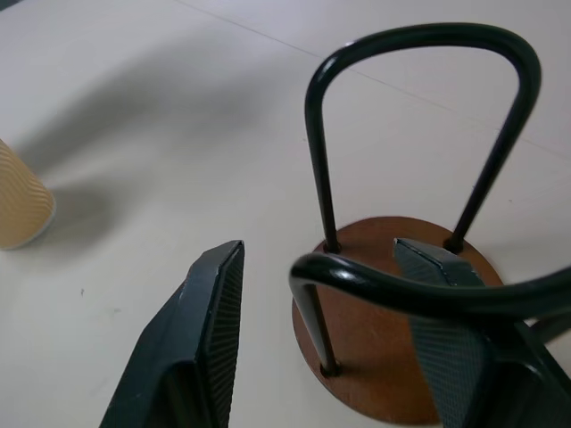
Pixel x=188, y=193 appears at a camera distance of 255 mm.
Seen from the camera, pixel x=480, y=288 lies at a depth of 64 mm.
From the camera's viewpoint, the closer of pixel x=98, y=333 and pixel x=252, y=39 is pixel x=98, y=333.
Of pixel x=169, y=314 and pixel x=212, y=98, the camera is closer to pixel x=169, y=314.
